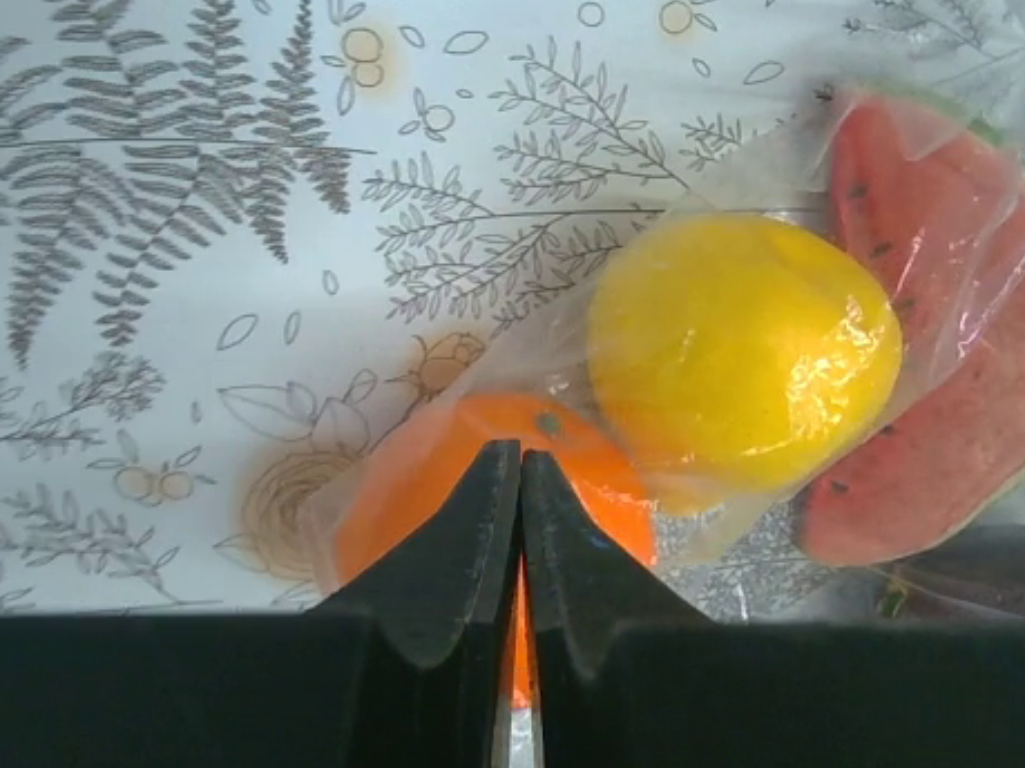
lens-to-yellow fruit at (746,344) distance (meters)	0.188
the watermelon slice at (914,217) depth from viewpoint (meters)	0.222
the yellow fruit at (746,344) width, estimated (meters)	0.067
